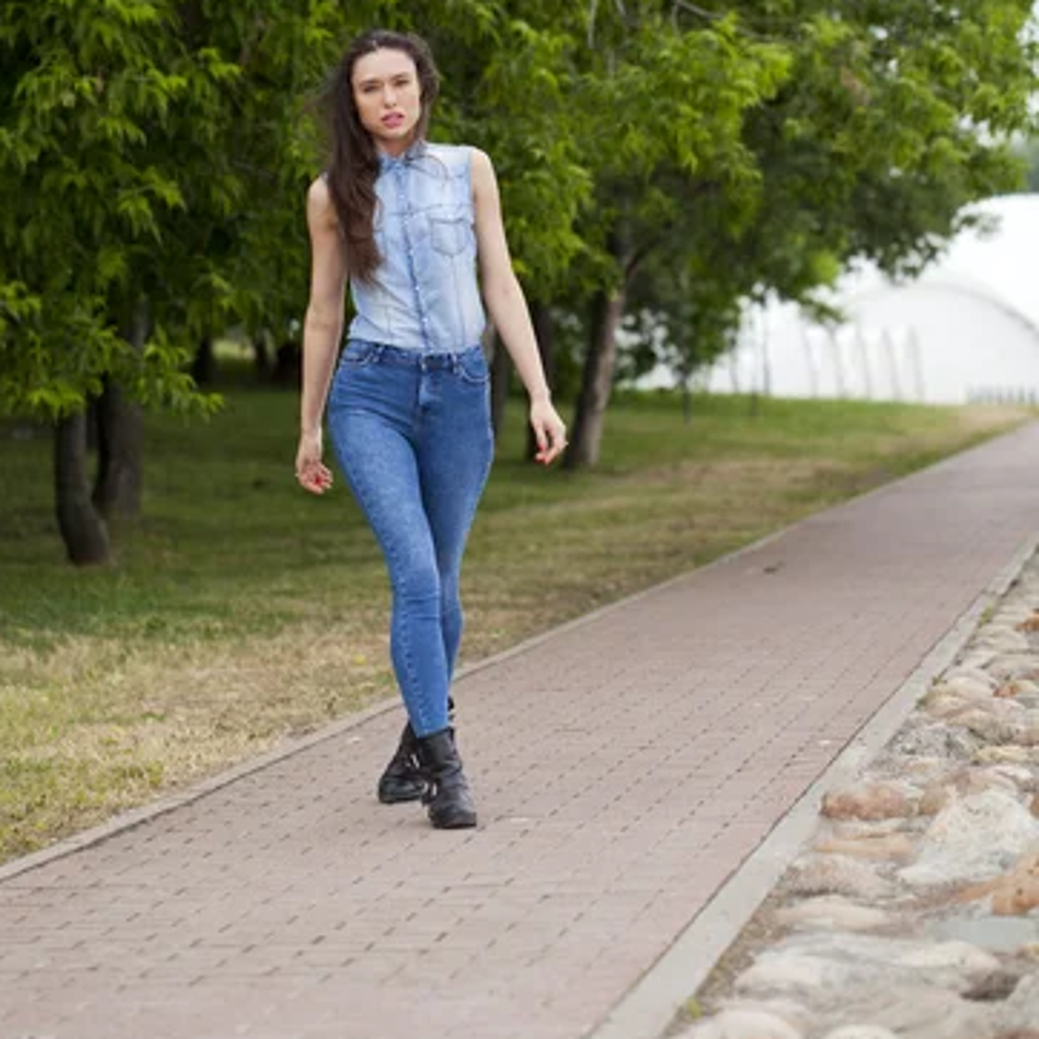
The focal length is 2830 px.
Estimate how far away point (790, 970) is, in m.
5.668
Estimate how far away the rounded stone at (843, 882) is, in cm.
669.5
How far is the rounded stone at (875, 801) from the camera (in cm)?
760.2
